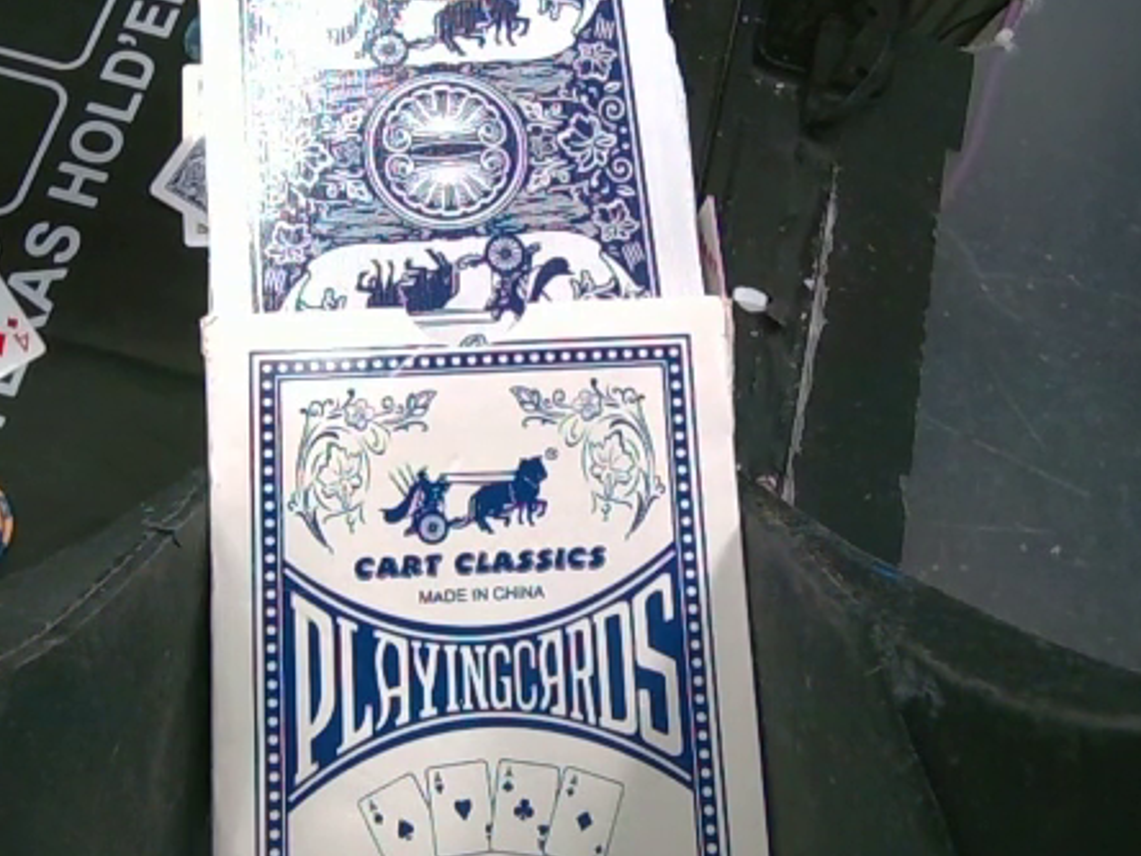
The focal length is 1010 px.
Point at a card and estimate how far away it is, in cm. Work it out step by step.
Position in the image: (445, 132)
Edge pixels: (206, 99), (679, 81)
Span in the image = sqrt((679 - 206)^2 + (99 - 81)^2) = 473 px
Actual span: about 6.4 cm
Depth = focal length * actual span / span in the image = 1010 * 6.4 / 473 = 13.7 cm
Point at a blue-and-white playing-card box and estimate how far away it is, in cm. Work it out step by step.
Position in the image: (492, 767)
Edge pixels: (214, 645), (748, 635)
Span in the image = sqrt((748 - 214)^2 + (645 - 635)^2) = 534 px
Actual span: about 6.1 cm
Depth = focal length * actual span / span in the image = 1010 * 6.1 / 534 = 11.5 cm
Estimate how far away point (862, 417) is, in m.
0.458
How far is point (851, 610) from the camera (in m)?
0.090
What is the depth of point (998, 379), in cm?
47.5
